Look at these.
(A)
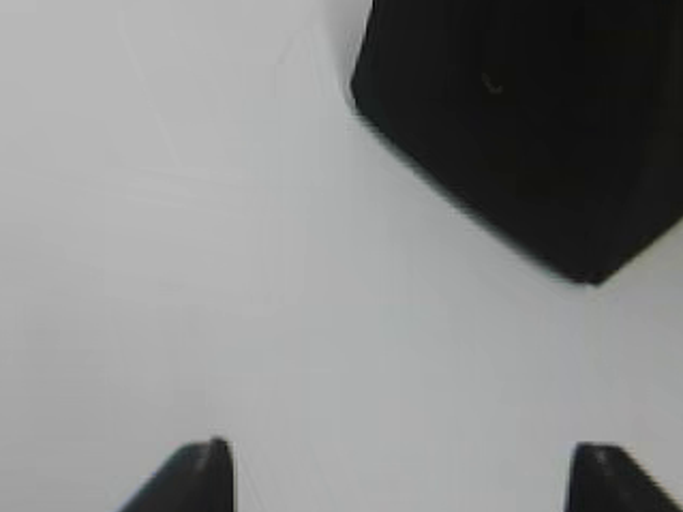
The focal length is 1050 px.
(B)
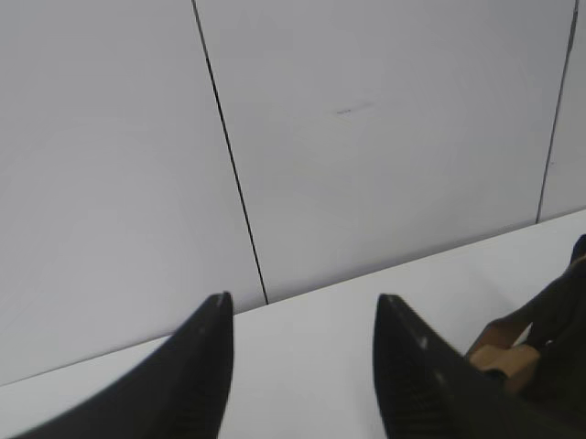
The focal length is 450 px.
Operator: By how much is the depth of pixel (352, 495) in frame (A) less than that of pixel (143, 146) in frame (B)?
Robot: 8.8cm
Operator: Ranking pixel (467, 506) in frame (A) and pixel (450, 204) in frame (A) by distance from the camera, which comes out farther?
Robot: pixel (450, 204) in frame (A)
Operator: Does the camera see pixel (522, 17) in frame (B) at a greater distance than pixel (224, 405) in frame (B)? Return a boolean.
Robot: true
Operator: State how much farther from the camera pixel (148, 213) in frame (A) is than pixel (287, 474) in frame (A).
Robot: ~6.8cm
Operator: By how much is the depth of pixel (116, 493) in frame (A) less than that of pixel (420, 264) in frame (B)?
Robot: 25.2cm
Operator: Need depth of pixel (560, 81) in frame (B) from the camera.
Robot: ~58.8cm
